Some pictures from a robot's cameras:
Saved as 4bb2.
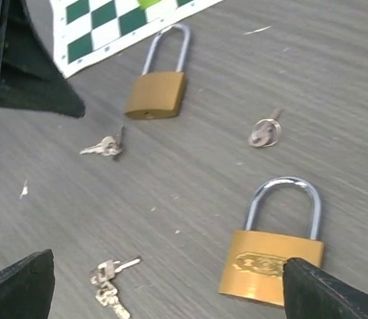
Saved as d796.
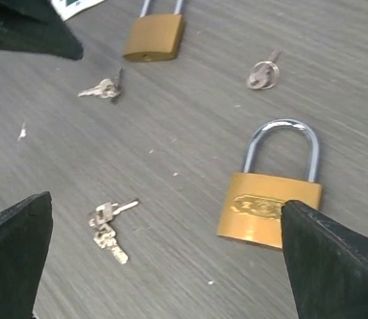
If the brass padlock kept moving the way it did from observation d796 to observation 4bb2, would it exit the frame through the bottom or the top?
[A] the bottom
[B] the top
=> A
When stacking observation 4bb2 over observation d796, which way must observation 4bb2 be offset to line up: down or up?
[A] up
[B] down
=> A
